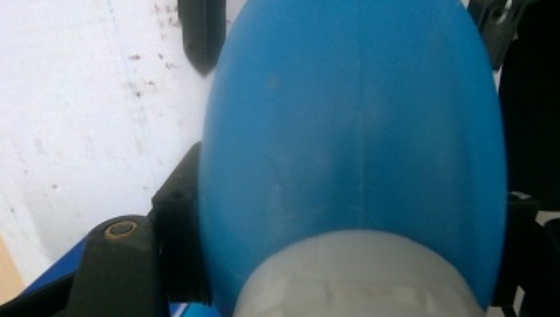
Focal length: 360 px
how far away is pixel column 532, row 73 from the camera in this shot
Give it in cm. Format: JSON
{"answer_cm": 36.8}
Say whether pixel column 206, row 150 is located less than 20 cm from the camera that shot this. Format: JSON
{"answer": true}
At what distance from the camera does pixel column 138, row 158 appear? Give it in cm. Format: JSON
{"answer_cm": 34.4}
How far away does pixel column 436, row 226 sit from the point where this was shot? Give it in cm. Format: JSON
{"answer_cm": 6.6}
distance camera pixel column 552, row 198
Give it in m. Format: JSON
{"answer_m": 0.408}
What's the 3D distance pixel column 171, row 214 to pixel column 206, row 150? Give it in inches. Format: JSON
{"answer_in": 0.7}
